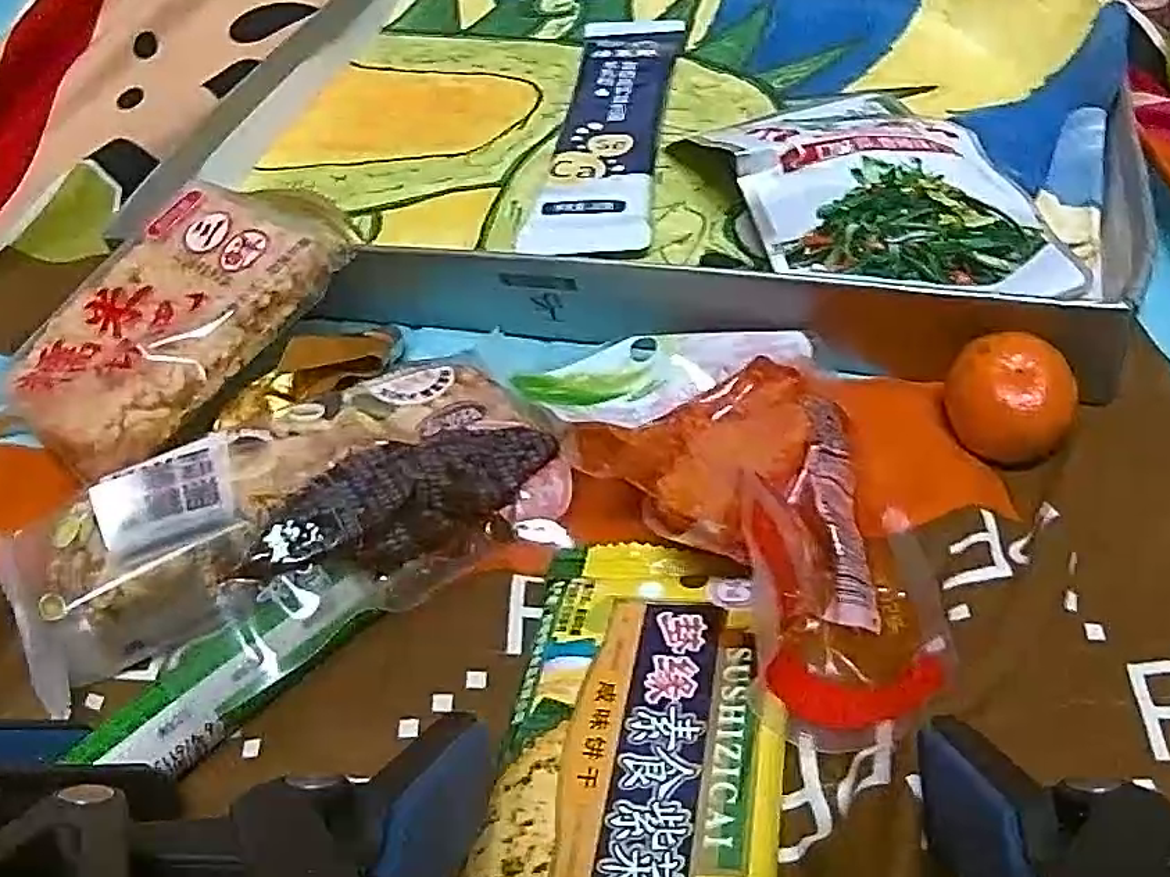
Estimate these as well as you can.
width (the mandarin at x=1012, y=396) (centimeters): 3.5
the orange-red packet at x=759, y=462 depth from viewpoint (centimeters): 22.1
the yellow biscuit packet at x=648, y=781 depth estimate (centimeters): 17.8
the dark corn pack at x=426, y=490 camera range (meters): 0.230
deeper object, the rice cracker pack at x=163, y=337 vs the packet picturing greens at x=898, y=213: packet picturing greens
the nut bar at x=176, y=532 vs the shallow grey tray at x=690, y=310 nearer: nut bar
